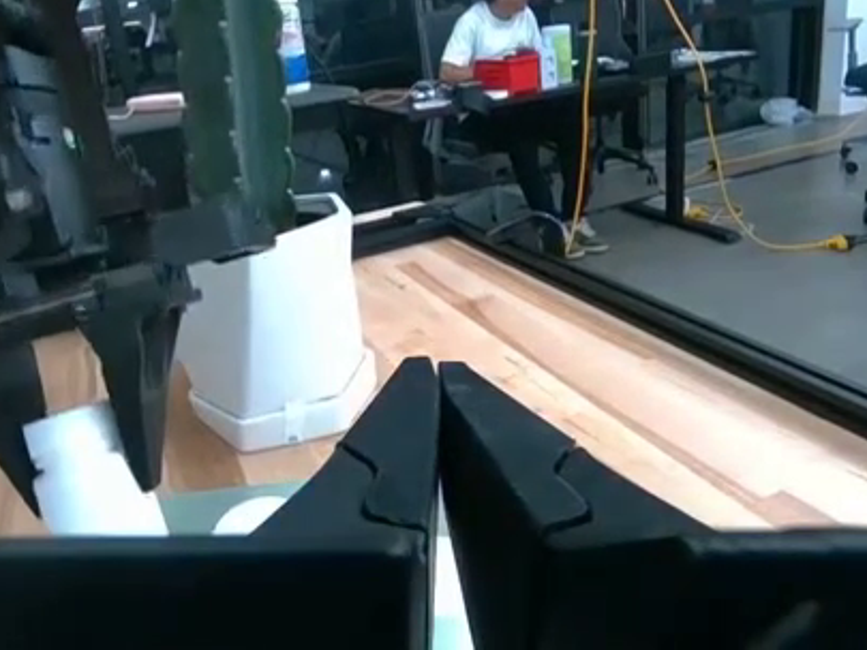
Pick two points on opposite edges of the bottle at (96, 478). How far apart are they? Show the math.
True size ≈ 3.1 cm
Edges: (40, 498), (129, 468)
Size in pixels = √((129 - 40)² + (498 - 468)²) = 94 px
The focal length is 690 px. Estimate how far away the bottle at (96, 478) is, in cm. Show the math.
Distance from the camera = focal length · true size / size in pixels = 690 · 3.1 / 94 = 22.8 cm
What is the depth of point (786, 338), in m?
2.22
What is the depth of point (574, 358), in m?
0.51
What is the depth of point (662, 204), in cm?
347.9
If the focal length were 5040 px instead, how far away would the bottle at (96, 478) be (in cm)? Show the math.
Distance from the camera = focal length · true size / size in pixels = 5040 · 3.1 / 94 = 166.2 cm
